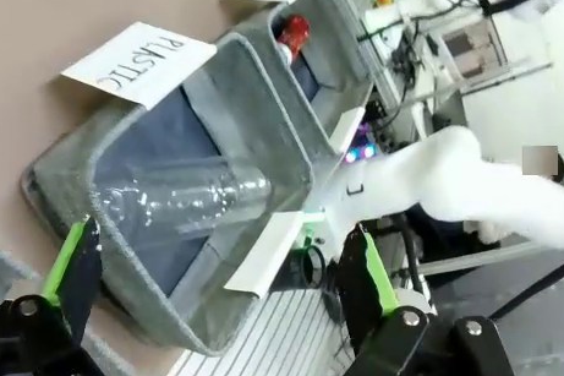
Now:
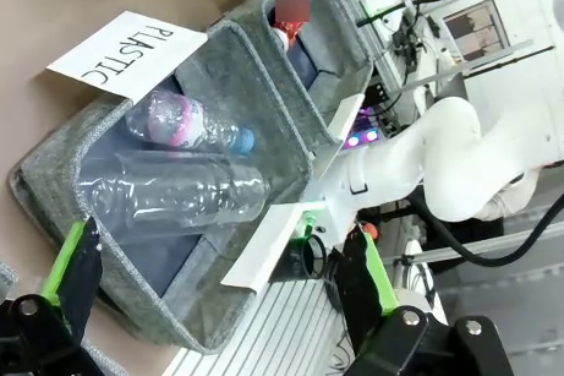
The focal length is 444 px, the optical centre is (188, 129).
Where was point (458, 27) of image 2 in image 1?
[456, 45]
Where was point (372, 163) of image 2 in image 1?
[371, 176]
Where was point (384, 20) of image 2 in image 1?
[384, 37]
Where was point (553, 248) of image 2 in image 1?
[553, 261]
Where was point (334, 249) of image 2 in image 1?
[332, 260]
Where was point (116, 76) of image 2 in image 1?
[130, 83]
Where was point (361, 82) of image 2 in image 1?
[361, 97]
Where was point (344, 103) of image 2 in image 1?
[345, 116]
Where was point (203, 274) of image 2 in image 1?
[207, 279]
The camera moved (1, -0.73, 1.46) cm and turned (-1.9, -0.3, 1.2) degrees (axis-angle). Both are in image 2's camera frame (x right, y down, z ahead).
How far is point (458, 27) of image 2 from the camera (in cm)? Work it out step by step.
In image 1: (456, 45)
Lens distortion: too large to triangulate
Depth by eye ≈ 213.3 cm
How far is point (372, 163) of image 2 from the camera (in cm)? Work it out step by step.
In image 1: (371, 176)
Lens distortion: too large to triangulate
Depth by eye ≈ 76.2 cm
